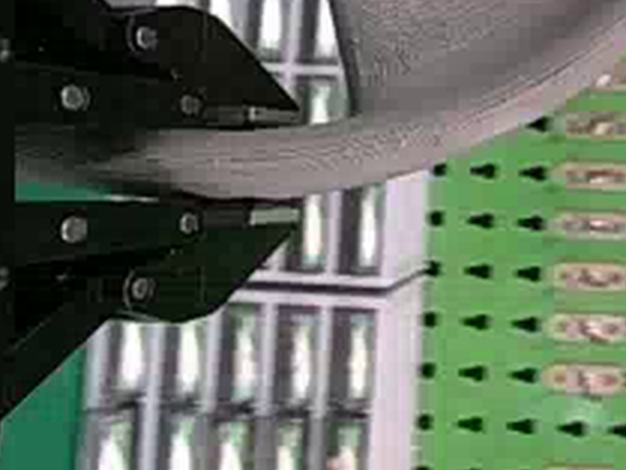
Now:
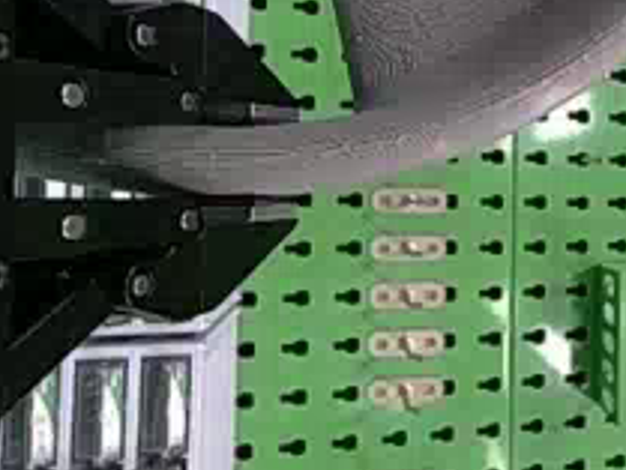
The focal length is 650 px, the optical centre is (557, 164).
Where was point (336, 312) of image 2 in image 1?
[517, 289]
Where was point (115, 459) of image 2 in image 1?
[304, 405]
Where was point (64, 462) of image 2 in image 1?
[264, 400]
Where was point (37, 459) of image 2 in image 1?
[244, 393]
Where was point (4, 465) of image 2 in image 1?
[218, 396]
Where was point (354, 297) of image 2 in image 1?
[535, 274]
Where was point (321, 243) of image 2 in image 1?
[503, 216]
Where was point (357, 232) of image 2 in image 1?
[540, 206]
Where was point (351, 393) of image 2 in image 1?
[530, 375]
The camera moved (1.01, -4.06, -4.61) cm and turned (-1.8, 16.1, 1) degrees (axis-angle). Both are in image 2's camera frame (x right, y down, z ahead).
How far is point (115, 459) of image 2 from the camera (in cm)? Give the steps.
Same point in image 1: (304, 405)
Lens distortion: too large to triangulate
Depth by eye: about 40.9 cm
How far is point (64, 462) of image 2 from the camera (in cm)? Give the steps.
Same point in image 1: (264, 400)
Lens distortion: too large to triangulate
Depth by eye: about 40.1 cm
